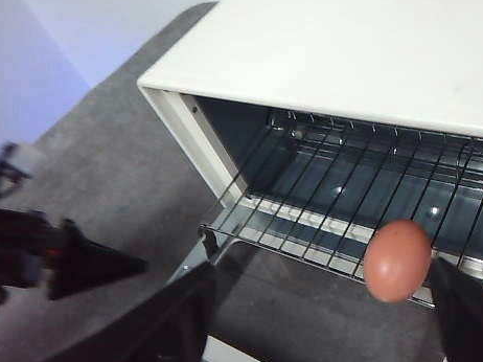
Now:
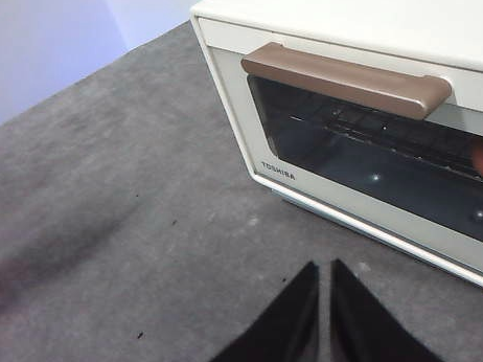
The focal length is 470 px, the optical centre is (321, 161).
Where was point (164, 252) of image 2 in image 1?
hidden
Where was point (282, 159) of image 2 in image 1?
[250, 193]
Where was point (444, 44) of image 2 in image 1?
[364, 101]
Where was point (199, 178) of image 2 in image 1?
[177, 216]
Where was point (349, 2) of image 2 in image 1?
[280, 60]
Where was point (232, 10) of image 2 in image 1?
[176, 80]
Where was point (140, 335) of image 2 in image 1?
out of view
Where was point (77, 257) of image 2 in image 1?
[79, 315]
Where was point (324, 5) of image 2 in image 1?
[258, 66]
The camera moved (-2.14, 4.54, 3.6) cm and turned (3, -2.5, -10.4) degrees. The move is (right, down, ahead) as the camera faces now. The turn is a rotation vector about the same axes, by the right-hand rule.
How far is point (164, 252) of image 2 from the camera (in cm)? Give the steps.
Match in image 1: hidden, so can't triangulate
Depth ≈ 44.1 cm
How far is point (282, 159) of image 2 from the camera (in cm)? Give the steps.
Match in image 1: (250, 193)
Lens distortion: small
Corrected for the turn = (250, 193) rotated by (-3, 2.5, 10.4) degrees = (264, 206)
Parallax in y = 206 - 159 = 47 px
Pixels from centre = 206 - 161 = 45 px
Depth = (focal length * move down - pixels from centre * move ahead) / parallax = (470 * 4.54 - 45 * 3.6) / 47 = (2133.8 - 162) / 47 = 1971.8 / 47 = 42.0 cm
